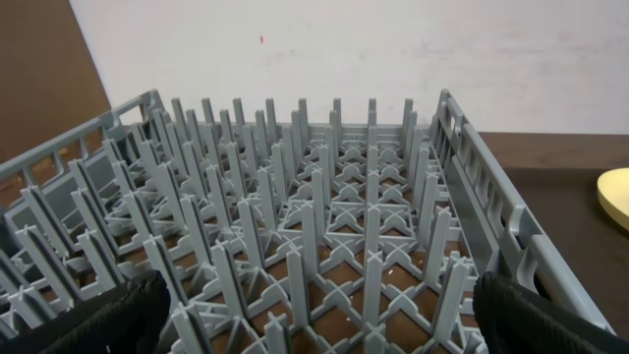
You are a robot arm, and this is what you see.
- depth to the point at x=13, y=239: 33 centimeters
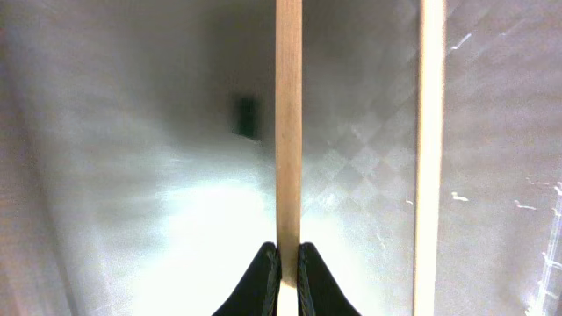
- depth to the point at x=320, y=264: 8 centimeters
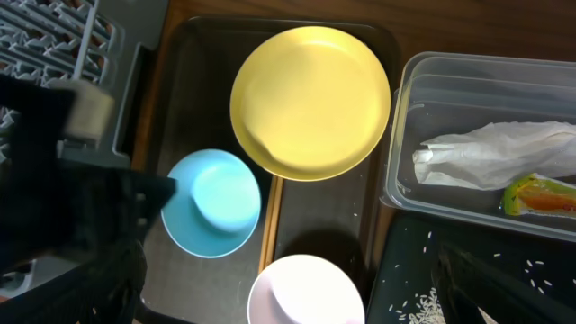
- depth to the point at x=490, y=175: 30 centimeters
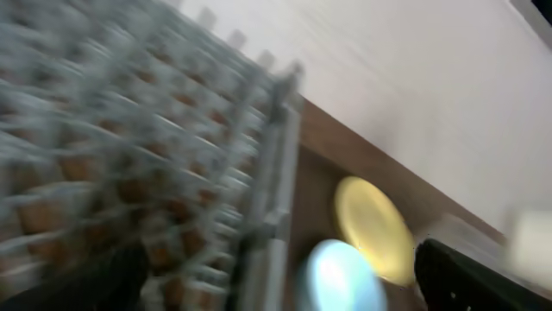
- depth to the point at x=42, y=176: 25 centimeters
